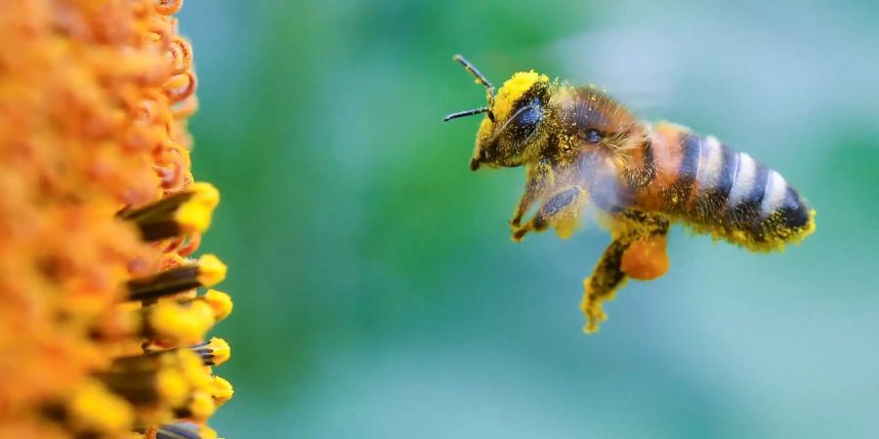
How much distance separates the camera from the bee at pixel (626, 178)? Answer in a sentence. The distance from the camera to the bee at pixel (626, 178) is 6 cm.
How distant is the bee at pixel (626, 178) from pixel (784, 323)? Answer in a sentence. Going straight from pixel (784, 323) to the bee at pixel (626, 178) covers 2 cm.
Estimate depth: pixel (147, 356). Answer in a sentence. Pixel (147, 356) is at a depth of 5 cm.
